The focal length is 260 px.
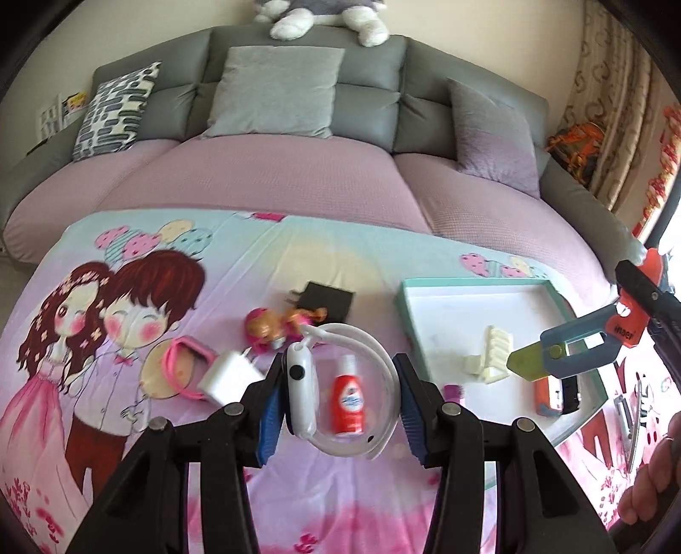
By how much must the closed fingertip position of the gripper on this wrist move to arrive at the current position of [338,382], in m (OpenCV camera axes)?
(-0.001, 0.041, 0.085)

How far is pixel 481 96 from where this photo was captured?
2.115 ft

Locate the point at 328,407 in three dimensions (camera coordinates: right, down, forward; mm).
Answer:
(-10, 99, 213)

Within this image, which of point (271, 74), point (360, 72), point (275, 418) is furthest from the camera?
point (360, 72)

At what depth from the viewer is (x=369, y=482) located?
0.17 meters

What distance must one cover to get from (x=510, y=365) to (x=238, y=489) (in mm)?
202

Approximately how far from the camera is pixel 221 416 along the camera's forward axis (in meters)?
0.07

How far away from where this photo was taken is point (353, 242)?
361 millimetres

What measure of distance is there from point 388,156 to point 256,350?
78.3cm

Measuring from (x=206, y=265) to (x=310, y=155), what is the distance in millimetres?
425

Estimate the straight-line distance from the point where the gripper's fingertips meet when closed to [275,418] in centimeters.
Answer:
5.2

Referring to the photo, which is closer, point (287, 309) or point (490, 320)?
point (287, 309)

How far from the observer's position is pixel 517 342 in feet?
0.92

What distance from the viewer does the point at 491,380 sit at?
0.737 ft

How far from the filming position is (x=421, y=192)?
0.60 m

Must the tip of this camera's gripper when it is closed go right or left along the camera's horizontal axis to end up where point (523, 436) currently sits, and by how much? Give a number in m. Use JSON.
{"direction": "right", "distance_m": 0.057}

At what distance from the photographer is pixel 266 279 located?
0.29m

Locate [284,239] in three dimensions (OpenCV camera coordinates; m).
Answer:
(-0.073, -0.073, 0.343)

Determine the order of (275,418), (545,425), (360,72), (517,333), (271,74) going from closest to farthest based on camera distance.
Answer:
(275,418) < (545,425) < (517,333) < (271,74) < (360,72)

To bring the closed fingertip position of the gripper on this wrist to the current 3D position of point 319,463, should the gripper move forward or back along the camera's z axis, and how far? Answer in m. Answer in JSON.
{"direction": "forward", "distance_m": 0.048}

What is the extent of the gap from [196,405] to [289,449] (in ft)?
0.29

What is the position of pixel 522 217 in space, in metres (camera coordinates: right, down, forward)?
(0.503, -0.210, 0.570)

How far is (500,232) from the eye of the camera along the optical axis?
490 millimetres

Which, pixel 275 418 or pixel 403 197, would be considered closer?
pixel 275 418

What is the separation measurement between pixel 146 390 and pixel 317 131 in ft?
2.50

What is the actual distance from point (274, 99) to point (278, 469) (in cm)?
84.4

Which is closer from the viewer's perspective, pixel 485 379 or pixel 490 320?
pixel 485 379
